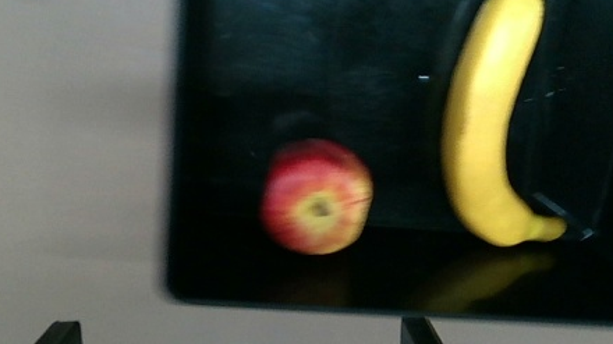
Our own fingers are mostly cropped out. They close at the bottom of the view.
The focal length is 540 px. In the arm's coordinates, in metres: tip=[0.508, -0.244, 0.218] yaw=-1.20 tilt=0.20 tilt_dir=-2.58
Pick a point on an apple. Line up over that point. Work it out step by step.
Apple: pixel (315, 197)
Where the gripper would land: (251, 129)
Offset right in the picture ≈ 0.037 m
Offset up in the picture ≈ -0.025 m
Picture right, in the arm's axes = (cos(yaw), sin(yaw)) = (cos(-1.20), sin(-1.20)) = (0.362, -0.932)
Picture up, in the arm's axes = (-sin(yaw), cos(yaw)) = (0.932, 0.362)
Move = offset right × picture right + offset up × picture up = 0.037 × (0.362, -0.932) + (-0.025) × (0.932, 0.362) = (-0.010, -0.044) m
Target = tip + move = (0.508, -0.244) + (-0.010, -0.044) = (0.498, -0.288) m
Distance to move = √((-0.010)² + (-0.044)²) = 0.045 m
Already lined up (within 0.02 m)? 0.045 ≥ 0.02, so no
